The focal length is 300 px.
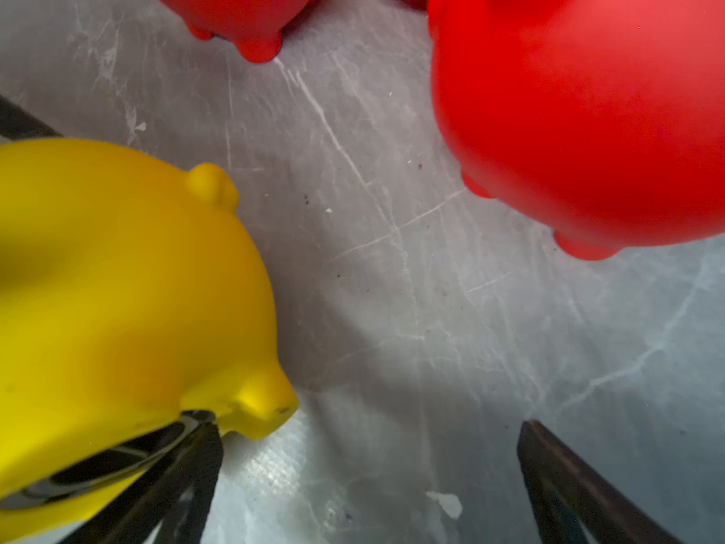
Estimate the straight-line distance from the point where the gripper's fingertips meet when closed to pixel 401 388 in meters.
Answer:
0.04

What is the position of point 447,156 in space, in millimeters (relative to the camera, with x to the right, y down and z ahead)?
(43, -54, 151)

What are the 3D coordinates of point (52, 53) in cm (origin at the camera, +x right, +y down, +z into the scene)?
(-22.5, -14.8, 22.4)

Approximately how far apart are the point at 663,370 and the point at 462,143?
11.2 cm

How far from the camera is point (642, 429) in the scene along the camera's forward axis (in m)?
0.11

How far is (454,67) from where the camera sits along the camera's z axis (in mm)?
88

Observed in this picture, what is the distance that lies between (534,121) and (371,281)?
0.289 feet

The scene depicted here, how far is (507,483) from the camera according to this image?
4.57 inches

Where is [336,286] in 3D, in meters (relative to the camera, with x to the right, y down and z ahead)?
(-0.012, 0.006, 0.146)

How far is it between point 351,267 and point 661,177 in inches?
4.32

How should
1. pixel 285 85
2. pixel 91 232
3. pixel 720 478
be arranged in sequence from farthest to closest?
1. pixel 285 85
2. pixel 720 478
3. pixel 91 232

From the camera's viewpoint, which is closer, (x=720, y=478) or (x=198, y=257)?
(x=198, y=257)

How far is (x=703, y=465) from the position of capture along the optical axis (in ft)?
0.35

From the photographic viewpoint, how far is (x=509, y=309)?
0.13m

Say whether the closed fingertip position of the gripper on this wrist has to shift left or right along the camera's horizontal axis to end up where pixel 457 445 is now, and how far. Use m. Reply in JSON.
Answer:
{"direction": "right", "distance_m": 0.035}

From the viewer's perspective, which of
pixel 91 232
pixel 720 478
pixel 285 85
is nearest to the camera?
pixel 91 232

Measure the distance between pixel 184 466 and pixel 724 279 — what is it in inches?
7.83

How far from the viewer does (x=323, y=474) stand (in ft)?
0.42

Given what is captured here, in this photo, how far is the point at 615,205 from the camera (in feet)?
0.25

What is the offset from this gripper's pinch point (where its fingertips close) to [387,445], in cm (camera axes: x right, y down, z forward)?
(0.7, 1.8, 3.0)

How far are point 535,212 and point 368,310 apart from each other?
77 mm

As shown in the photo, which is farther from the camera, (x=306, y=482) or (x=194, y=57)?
(x=194, y=57)

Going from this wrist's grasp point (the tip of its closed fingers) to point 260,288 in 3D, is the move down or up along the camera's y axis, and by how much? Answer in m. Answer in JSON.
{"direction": "up", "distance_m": 0.044}

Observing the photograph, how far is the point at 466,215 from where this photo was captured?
0.468 feet

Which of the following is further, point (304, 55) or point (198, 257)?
point (304, 55)

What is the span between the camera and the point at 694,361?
0.11 metres

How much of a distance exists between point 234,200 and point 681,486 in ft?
0.60
